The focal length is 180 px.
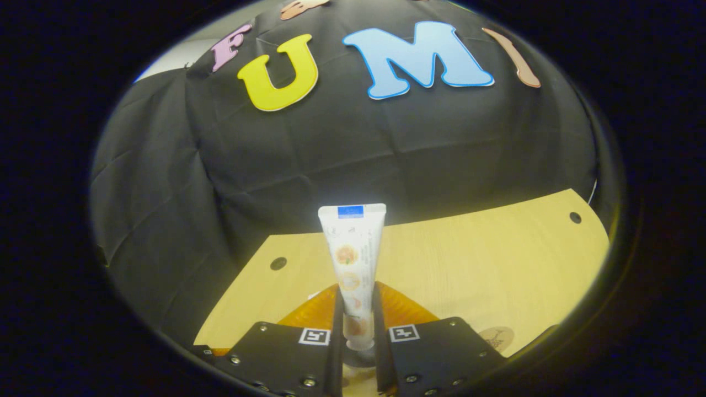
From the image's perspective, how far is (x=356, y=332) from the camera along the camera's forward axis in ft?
0.372

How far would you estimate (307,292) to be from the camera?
312mm

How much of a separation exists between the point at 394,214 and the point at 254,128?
59.4 centimetres

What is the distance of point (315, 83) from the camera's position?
0.405m

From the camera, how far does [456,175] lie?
0.444m

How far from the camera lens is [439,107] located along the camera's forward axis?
1.184 ft

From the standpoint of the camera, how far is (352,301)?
11.2 cm

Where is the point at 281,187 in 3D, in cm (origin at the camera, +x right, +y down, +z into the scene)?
(-26.3, -6.6, 59.9)

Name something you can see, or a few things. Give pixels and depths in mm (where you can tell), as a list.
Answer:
- round coaster (496, 337)
- toothpaste tube (354, 259): 101 mm

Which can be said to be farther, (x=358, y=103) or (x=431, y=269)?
(x=358, y=103)

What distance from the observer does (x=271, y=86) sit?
42.2 centimetres

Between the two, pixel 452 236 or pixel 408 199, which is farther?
pixel 408 199

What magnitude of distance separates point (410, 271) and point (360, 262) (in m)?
0.260

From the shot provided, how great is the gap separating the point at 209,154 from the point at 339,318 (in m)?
0.919

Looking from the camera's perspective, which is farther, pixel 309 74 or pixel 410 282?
pixel 309 74

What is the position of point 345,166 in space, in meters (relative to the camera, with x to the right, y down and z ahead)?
(-0.027, -0.125, 0.522)

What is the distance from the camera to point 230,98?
447 millimetres

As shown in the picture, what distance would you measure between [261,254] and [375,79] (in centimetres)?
66.8
